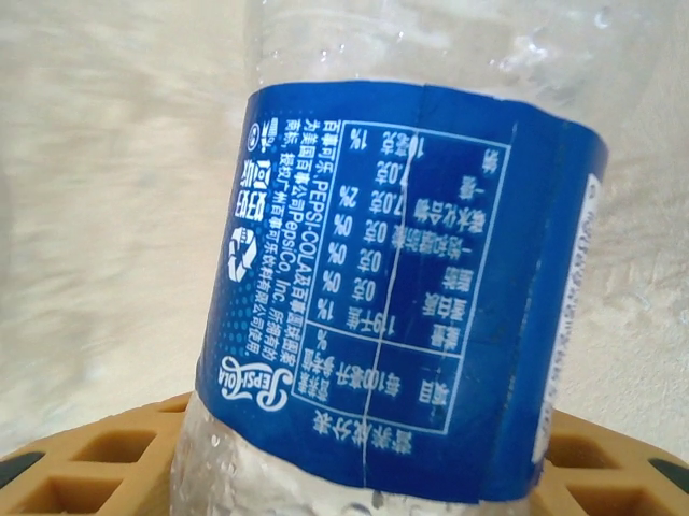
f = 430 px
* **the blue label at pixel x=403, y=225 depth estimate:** 52 millimeters
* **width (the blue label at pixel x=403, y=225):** 48 millimeters
